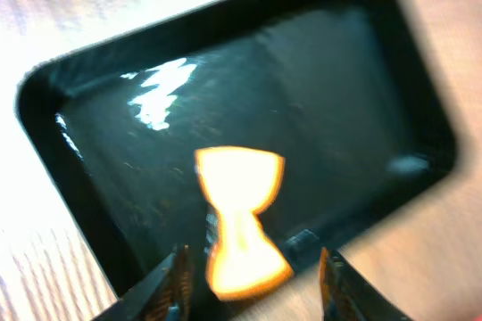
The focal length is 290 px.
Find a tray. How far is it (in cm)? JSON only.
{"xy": [289, 77], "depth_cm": 24.0}
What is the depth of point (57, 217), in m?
0.195
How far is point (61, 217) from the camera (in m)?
0.195
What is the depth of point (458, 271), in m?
0.280
